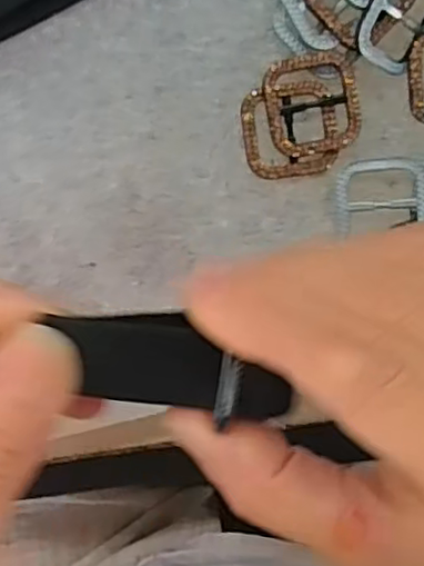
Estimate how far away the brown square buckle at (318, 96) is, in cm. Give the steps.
Endpoints: (309, 53), (309, 157)
Actual size ≈ 3.1 cm
Size in the image = 157 - 53 = 104 px
Focal length ≈ 700 px
Depth = focal length * actual size / size in the image = 700 * 3.1 / 104 = 20.9 cm
